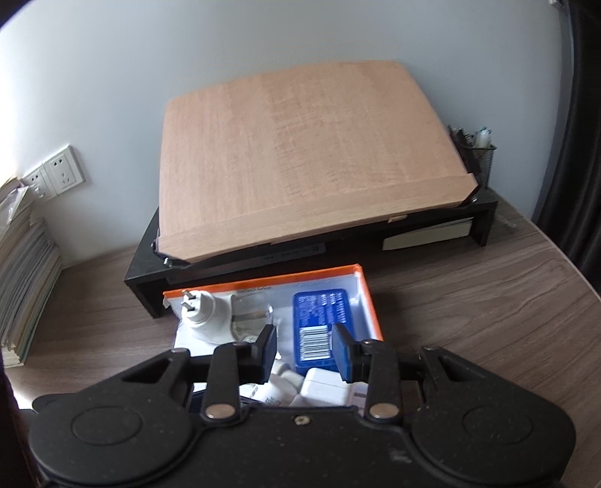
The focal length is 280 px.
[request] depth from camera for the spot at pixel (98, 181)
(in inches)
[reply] 16
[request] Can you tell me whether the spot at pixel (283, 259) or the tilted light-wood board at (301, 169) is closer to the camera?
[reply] tilted light-wood board at (301, 169)
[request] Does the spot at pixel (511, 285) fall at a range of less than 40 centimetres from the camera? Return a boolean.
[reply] True
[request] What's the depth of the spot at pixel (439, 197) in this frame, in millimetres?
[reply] 278
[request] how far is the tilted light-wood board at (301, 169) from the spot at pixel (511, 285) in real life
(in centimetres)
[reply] 30
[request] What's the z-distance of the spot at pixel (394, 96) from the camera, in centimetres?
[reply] 33
